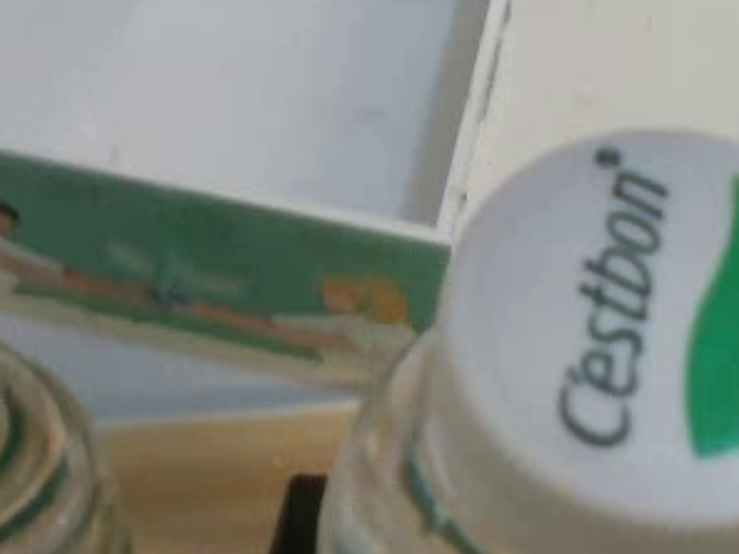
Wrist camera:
What's the straight distance from the point at (295, 210) over to the point at (200, 520) (mm)? Roughly is fine. Just the number.
95
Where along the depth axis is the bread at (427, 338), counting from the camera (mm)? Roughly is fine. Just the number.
Not in the image.
